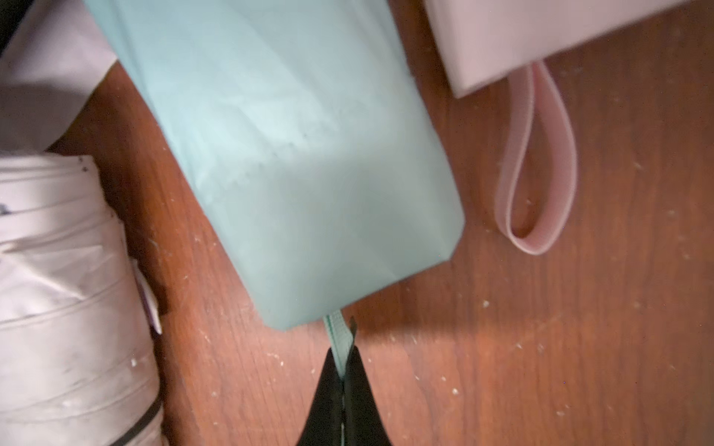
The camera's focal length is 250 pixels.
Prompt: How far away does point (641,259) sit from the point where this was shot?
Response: 9.1 cm.

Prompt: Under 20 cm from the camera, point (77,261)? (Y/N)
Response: Y.

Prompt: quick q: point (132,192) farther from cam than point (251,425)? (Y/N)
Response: N.

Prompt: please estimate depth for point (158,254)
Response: 10.9 cm.

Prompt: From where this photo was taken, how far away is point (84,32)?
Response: 8.9 cm.

